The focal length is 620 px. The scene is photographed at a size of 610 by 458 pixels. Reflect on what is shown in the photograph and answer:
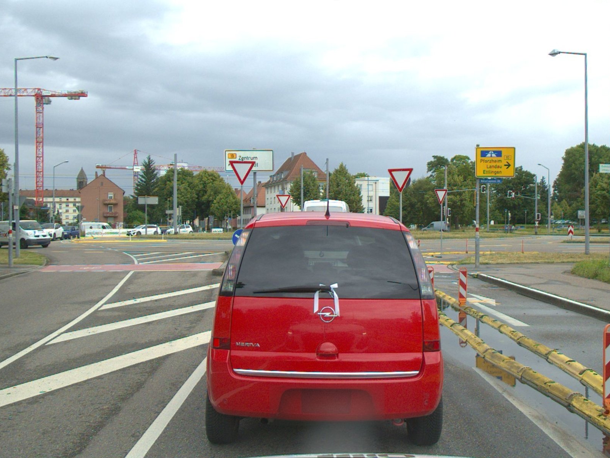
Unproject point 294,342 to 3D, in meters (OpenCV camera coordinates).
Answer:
(-0.07, 0.68, 3.90)

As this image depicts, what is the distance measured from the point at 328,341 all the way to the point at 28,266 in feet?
85.8

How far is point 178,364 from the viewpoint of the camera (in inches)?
269

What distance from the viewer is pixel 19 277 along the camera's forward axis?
20.8 meters

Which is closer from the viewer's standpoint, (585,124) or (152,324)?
(152,324)

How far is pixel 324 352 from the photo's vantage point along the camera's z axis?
3852 mm

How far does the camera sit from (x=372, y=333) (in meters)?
3.90

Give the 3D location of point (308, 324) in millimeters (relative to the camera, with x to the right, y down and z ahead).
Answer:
(25, 572, 3879)

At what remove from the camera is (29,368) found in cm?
695

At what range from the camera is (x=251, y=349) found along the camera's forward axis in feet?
12.8

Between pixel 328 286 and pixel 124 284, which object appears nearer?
pixel 328 286

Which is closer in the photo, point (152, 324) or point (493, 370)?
point (152, 324)

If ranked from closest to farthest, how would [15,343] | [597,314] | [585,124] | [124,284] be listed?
1. [15,343]
2. [597,314]
3. [124,284]
4. [585,124]

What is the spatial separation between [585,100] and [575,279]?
1691cm

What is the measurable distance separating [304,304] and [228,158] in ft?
64.3

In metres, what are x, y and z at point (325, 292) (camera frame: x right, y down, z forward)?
(0.13, 0.38, 3.91)

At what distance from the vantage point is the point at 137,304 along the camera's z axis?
496 inches

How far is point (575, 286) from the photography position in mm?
14704

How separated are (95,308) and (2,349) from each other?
13.0 ft

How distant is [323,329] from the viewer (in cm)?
387

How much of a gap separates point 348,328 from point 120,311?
851 centimetres

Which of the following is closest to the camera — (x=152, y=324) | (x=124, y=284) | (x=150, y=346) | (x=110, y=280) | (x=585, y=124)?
(x=150, y=346)

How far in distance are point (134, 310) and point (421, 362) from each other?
8.61m
